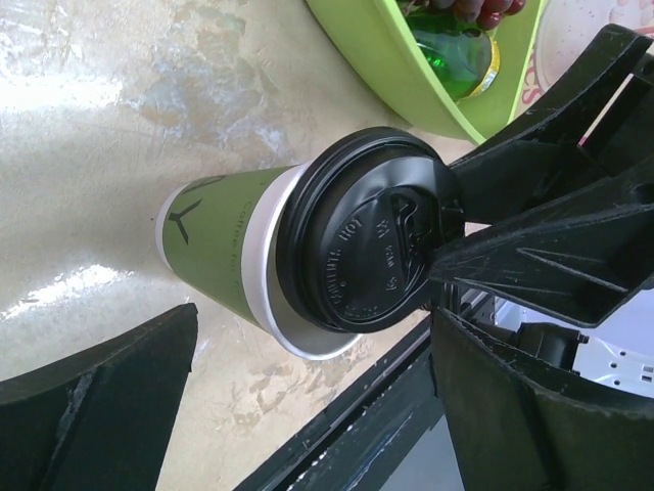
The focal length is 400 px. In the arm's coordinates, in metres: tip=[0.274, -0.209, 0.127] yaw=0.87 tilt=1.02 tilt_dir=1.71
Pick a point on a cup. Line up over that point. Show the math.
Cup: at (220, 240)
Spot straight below the gripper: (311, 314)
Offset right in the picture ~ -0.015 m
Offset up in the picture ~ 0.025 m
Picture right, in the arm's axes = (cos(yaw), sin(yaw)) = (cos(0.87), sin(0.87)) = (0.645, 0.764)
Picture up, in the arm's axes = (-sin(yaw), cos(yaw)) = (-0.764, 0.645)
Move = offset right * picture right + offset up * picture up = -0.015 * (0.645, 0.764) + 0.025 * (-0.764, 0.645) = (-0.029, 0.005) m
New position = tip + move = (0.274, -0.209) + (-0.029, 0.005) = (0.245, -0.204) m
Length of the move = sqrt((-0.029)**2 + 0.005**2) = 0.029 m
Lined up to begin with (within 0.02 m)? 0.029 >= 0.02, so no
